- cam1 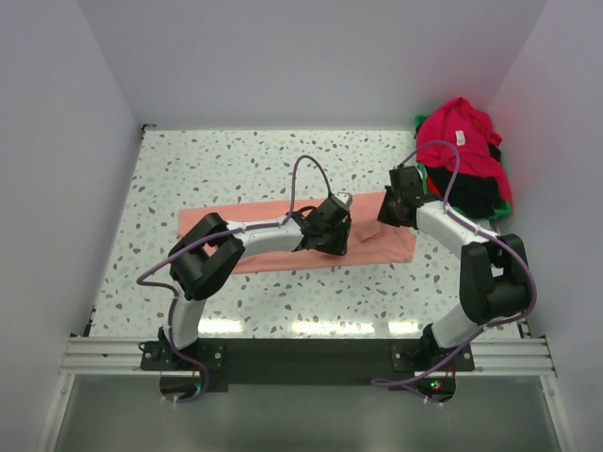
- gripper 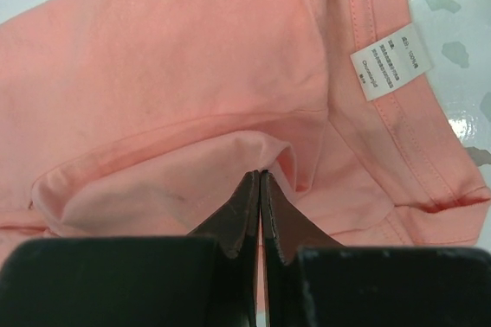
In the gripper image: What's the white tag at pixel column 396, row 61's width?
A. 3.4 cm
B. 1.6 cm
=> A. 3.4 cm
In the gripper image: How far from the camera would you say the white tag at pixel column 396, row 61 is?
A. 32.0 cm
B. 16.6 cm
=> B. 16.6 cm
